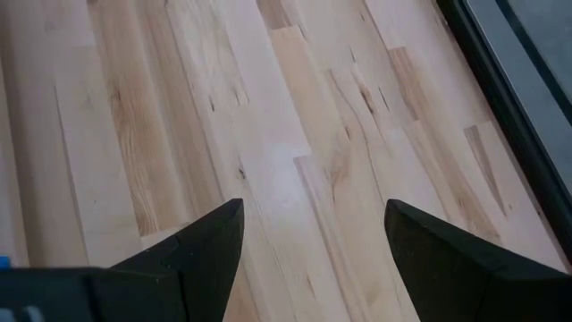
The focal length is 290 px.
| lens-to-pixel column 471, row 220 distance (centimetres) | 30.1 |
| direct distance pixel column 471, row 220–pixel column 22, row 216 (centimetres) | 42.4 |
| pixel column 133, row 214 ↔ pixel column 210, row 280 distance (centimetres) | 22.3 |
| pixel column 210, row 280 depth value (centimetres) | 7.4 |
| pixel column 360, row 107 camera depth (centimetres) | 31.8 |
